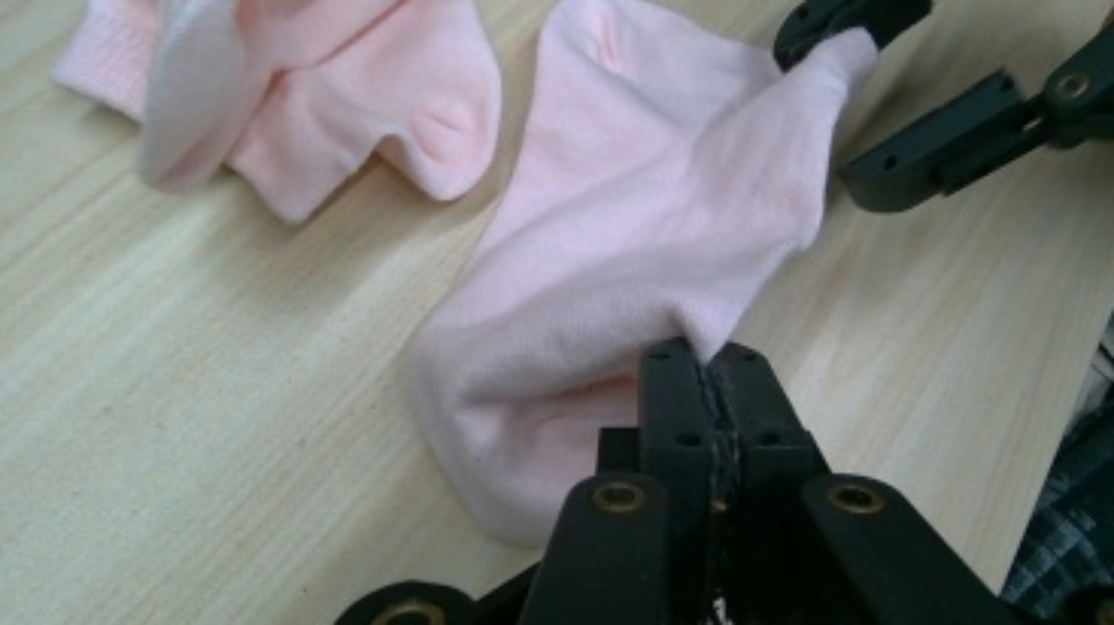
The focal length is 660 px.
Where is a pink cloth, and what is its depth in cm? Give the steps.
Pixel: (271, 83)
Edge pixels: (113, 109), (499, 109)
Size in pixels = 499 - 113 = 386 px
True size ≈ 8.5 cm
Depth = focal length · true size / size in pixels = 660 · 8.5 / 386 = 14.5 cm
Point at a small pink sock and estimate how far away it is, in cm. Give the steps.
Pixel: (402, 95)
Edge pixels: (264, 199), (493, 60)
Size in pixels = √((493 - 264)² + (199 - 60)²) = 268 px
True size ≈ 6.3 cm
Depth = focal length · true size / size in pixels = 660 · 6.3 / 268 = 15.5 cm
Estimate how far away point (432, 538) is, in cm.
13.8
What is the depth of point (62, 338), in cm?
13.1
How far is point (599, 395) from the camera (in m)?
0.135
